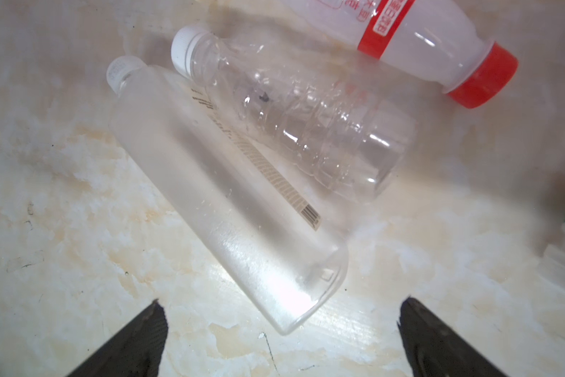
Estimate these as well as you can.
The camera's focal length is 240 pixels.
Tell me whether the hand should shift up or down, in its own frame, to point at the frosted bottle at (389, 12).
up

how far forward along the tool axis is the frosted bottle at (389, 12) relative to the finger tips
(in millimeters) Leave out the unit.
82

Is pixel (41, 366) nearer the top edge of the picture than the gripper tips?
no

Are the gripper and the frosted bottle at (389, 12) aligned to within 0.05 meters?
no

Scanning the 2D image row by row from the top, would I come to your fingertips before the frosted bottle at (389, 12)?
no

